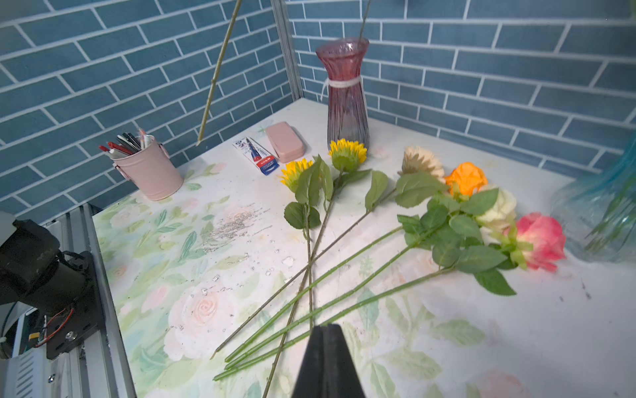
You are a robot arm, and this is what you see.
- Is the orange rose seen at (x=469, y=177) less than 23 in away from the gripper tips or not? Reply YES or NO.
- YES
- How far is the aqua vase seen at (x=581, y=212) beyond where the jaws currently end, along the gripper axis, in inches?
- Approximately 8.0 in
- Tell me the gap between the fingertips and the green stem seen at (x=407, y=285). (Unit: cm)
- Approximately 26.8 cm
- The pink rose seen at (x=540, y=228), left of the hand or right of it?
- Right
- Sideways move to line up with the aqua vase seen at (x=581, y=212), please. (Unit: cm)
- Right 34.5 cm
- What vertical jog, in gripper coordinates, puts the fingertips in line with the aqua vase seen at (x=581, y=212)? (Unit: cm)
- Down 5.0 cm
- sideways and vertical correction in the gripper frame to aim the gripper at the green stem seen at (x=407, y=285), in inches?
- Right 4.9 in, down 6.0 in
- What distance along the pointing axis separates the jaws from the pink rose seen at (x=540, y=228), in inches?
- Approximately 7.7 in
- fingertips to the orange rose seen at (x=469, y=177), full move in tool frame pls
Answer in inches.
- Right 9.8 in, down 1.6 in, forward 11.9 in
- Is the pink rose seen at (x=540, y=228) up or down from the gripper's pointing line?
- Down
